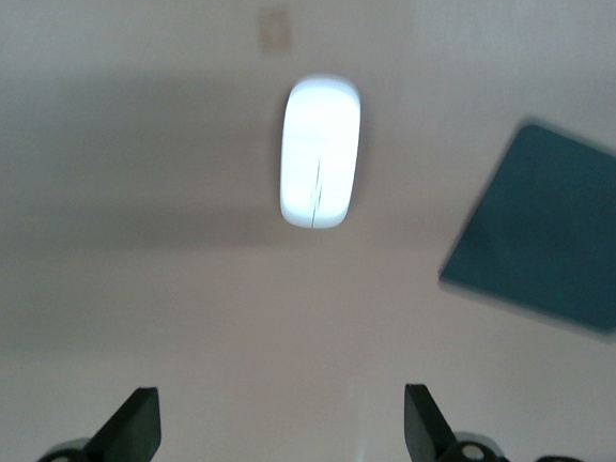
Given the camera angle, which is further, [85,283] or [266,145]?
[85,283]

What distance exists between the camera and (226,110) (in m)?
0.33

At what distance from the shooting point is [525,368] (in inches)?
17.02

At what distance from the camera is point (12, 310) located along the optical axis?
1.309ft

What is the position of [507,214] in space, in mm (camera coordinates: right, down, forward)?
(176, -15, 363)

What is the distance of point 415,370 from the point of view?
1.419 feet

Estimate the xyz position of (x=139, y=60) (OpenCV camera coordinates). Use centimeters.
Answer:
(-12.7, -12.9, 31.3)

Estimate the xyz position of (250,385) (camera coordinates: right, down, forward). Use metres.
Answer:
(-0.061, 0.165, 0.439)

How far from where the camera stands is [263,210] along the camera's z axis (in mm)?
361

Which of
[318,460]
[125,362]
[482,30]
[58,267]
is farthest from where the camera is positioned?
[318,460]

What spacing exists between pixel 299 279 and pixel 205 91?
182 mm

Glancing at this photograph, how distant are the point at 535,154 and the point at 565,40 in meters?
0.09

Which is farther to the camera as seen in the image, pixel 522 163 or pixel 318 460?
pixel 318 460

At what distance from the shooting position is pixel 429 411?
125 millimetres

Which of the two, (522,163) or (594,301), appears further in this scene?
(594,301)

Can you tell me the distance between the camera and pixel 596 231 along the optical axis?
1.215 ft

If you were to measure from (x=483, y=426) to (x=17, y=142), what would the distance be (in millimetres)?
542

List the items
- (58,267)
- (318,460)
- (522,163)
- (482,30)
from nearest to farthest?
(482,30) < (522,163) < (58,267) < (318,460)

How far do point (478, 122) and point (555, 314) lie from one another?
21.5cm

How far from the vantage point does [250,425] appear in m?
0.46

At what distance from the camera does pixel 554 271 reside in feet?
1.26

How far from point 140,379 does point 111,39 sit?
0.33 meters

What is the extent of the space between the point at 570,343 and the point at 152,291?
423 mm
